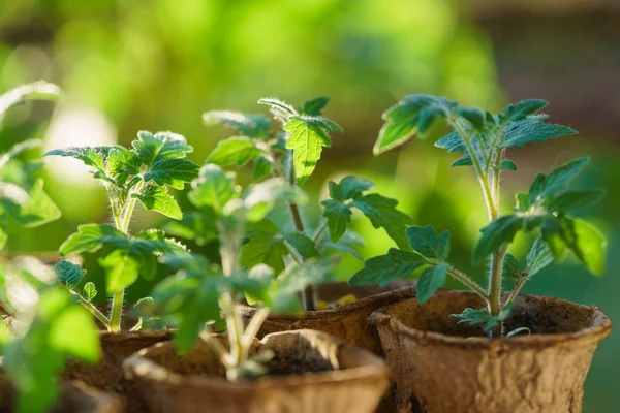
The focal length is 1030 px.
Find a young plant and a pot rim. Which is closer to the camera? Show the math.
Young plant: at (501, 229), depth: about 33.6 cm
Pot rim: at (262, 383), depth: about 29.5 cm
Compare the depths: 29.5 < 33.6
Answer: pot rim
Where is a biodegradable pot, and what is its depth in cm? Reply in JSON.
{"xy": [341, 315], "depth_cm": 39.6}
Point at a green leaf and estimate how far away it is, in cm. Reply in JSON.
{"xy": [409, 119], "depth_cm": 34.2}
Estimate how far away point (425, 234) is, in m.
0.38
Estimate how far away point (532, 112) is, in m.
0.37
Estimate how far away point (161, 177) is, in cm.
37.5
